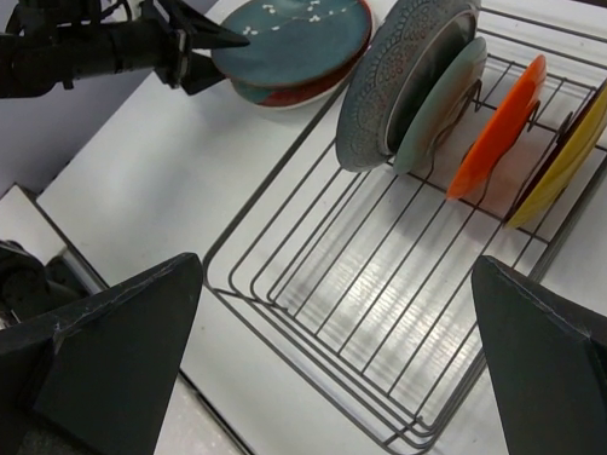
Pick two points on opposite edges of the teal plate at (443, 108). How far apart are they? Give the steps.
Real span ≈ 13.9 cm
Edge pixels: (398, 173), (486, 43)
Apparent span = √((486 − 398)² + (173 − 43)²) = 157 px
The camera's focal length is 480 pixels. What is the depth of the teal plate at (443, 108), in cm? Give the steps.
Depth = focal length × real span / apparent span = 480 × 13.9 / 157 = 42.5 cm
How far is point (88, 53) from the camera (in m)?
0.495
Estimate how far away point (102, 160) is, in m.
0.714
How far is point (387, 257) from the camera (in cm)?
48.8
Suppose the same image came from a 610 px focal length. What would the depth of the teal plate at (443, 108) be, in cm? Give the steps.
Depth = focal length × real span / apparent span = 610 × 13.9 / 157 = 54.0 cm
